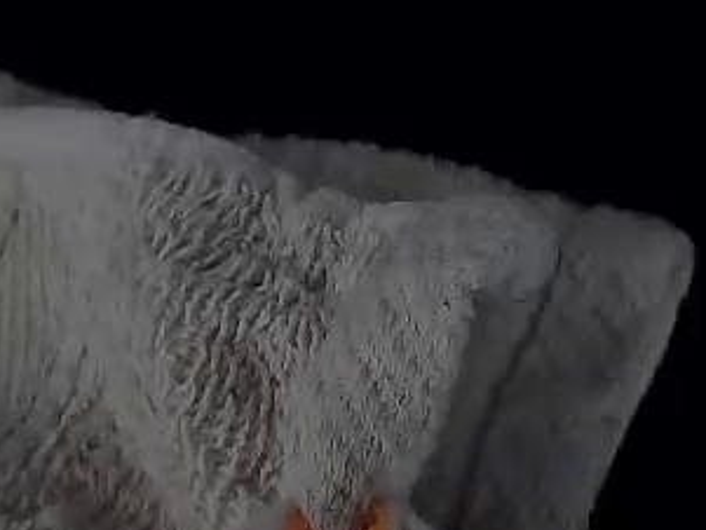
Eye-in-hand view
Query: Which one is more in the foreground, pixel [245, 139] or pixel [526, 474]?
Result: pixel [526, 474]
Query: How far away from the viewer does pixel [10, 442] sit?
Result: 14.7 cm
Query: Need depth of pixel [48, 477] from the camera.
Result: 14.4 cm
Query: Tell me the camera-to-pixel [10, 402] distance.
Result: 14.9 cm
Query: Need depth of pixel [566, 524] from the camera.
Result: 14.0 cm
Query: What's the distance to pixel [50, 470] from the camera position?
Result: 14.4 cm
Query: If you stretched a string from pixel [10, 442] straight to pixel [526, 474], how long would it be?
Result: 6.0 cm
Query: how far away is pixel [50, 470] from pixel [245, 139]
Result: 7.7 cm
